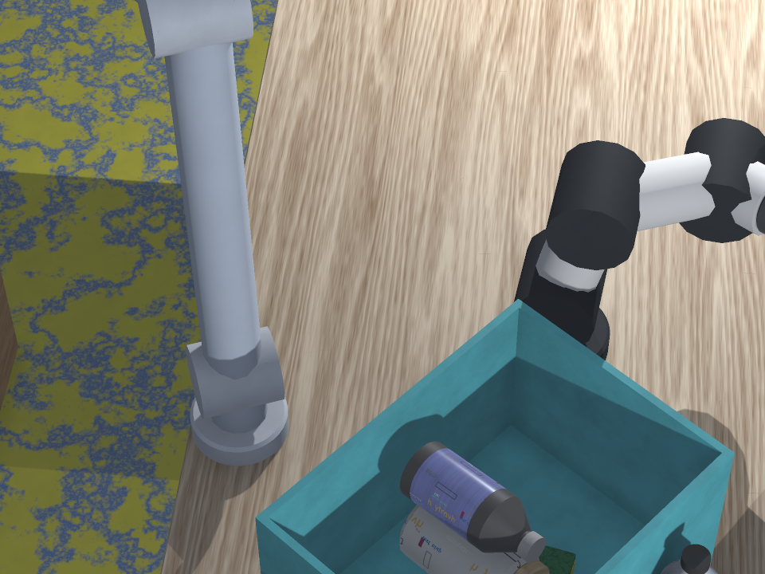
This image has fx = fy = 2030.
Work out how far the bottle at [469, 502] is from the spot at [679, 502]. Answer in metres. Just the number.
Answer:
0.21
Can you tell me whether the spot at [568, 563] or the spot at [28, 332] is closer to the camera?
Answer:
spot at [568, 563]
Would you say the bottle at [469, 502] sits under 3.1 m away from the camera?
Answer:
yes
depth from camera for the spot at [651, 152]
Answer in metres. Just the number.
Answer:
2.68
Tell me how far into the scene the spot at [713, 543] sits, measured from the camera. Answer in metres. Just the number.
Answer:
2.23
